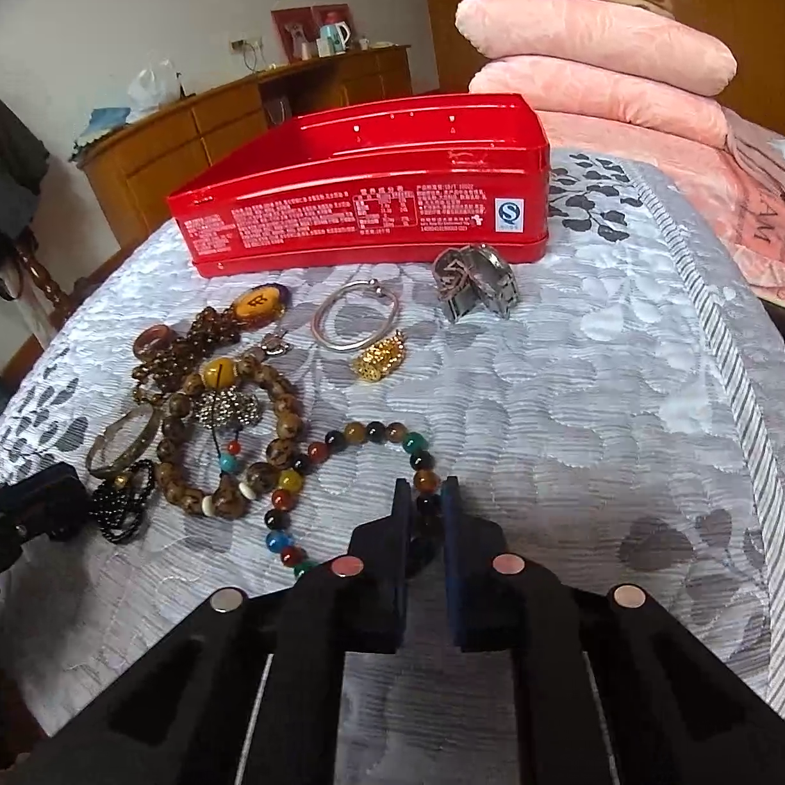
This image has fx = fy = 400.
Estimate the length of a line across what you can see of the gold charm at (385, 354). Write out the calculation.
Actual span ≈ 2.6 cm
Endpoints: (359, 375), (404, 341)
Span in pixels = √((404 − 359)² + (375 − 341)²) = 56 px
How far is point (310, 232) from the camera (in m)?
0.215
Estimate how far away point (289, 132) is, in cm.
34.0
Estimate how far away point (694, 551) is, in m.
0.099
